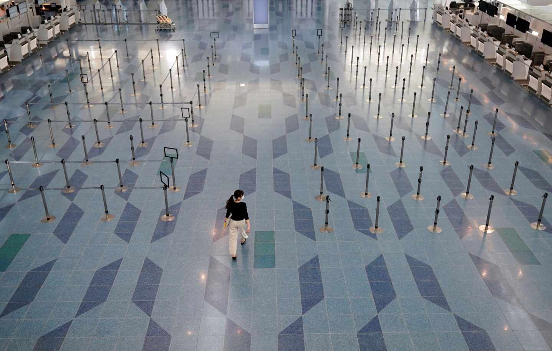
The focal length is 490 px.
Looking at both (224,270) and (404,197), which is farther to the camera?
(404,197)

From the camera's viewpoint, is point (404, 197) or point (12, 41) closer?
point (404, 197)

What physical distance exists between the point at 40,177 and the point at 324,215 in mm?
6171

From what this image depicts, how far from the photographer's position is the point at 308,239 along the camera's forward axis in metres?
8.67

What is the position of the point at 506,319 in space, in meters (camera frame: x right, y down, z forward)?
(3.21, 2.00, 6.89)

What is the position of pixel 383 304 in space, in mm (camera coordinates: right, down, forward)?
(1570, 1880, 7211)

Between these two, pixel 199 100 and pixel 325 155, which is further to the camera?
pixel 199 100

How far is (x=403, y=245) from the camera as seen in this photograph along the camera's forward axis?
8477 mm

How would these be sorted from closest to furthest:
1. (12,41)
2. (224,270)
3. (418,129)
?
1. (224,270)
2. (418,129)
3. (12,41)

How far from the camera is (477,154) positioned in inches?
452

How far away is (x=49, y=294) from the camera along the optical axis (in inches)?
292

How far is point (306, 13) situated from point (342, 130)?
16.6 meters

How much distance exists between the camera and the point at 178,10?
28641 mm

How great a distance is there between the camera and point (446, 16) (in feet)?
75.4

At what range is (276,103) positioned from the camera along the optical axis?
14680 mm

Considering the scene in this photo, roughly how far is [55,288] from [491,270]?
679 cm

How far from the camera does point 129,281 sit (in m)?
7.68

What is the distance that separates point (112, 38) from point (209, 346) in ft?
61.7

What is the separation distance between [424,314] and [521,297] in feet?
5.03

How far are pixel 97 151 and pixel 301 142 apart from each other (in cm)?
490

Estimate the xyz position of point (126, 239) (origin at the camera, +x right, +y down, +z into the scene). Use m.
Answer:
(-2.64, 1.12, 8.70)

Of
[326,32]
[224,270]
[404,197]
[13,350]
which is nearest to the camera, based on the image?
[13,350]

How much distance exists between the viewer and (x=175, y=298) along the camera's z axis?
24.1ft
